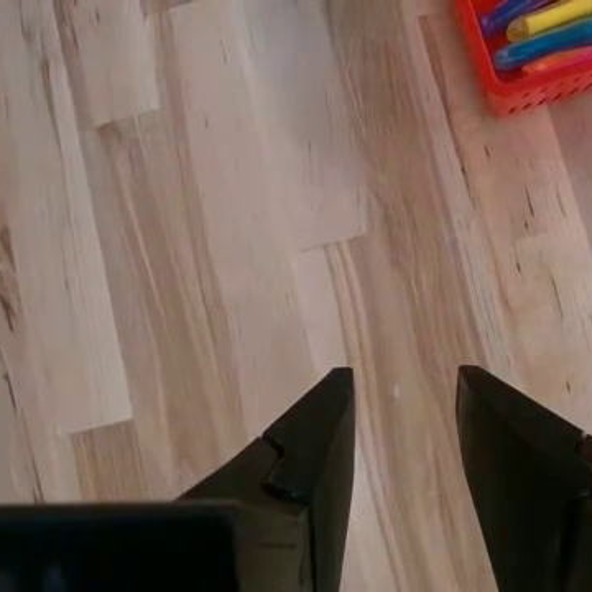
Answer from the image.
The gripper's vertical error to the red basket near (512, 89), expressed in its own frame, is 2.3 inches up.
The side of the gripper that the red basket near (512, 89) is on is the right.
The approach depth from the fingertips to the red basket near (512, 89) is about 4.5 inches.
